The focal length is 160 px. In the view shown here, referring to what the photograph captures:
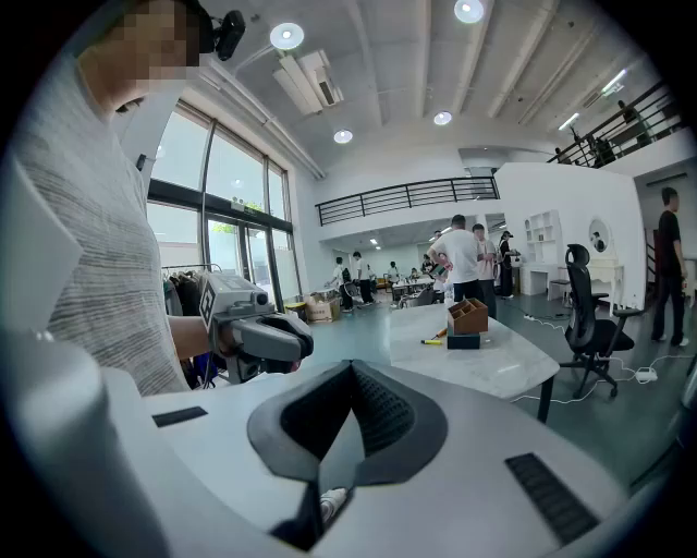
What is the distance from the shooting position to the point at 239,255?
2780mm

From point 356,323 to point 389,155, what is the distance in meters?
5.332

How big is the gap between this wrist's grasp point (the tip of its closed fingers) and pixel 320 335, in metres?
3.336

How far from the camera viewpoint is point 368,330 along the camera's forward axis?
3.130 m

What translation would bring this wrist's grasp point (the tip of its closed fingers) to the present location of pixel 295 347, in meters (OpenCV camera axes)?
(-0.049, 0.014, 0.045)

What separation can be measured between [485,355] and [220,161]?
4378mm

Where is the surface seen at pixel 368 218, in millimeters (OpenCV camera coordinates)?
(541, -1965, 5024)

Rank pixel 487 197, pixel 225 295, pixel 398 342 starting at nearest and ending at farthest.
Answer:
pixel 225 295 → pixel 398 342 → pixel 487 197

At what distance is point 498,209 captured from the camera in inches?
154.41

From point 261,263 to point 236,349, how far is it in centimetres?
372.9

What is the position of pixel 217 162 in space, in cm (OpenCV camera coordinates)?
(-253.1, -220.3, 215.5)

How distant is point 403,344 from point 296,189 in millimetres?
4982

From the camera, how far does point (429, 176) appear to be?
445.5cm

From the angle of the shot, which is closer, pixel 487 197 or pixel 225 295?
pixel 225 295

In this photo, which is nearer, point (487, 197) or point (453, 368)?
point (453, 368)

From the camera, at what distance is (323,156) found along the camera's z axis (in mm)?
4905

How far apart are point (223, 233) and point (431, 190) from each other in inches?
222.81

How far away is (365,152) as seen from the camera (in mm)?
4698

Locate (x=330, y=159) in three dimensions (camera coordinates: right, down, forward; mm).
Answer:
(-748, -4243, 4981)

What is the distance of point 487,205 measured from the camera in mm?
4011

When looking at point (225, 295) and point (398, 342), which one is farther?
point (398, 342)

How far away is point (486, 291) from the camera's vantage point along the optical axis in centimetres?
199.8

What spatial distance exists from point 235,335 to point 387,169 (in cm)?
598.2

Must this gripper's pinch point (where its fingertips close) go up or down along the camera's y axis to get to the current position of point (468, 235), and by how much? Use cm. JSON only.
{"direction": "up", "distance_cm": 58.5}

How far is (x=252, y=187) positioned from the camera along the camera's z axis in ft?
10.157

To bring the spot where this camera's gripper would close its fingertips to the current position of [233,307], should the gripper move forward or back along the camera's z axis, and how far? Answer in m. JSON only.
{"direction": "forward", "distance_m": 0.077}

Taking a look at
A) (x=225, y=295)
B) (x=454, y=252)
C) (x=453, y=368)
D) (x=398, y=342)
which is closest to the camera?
(x=225, y=295)
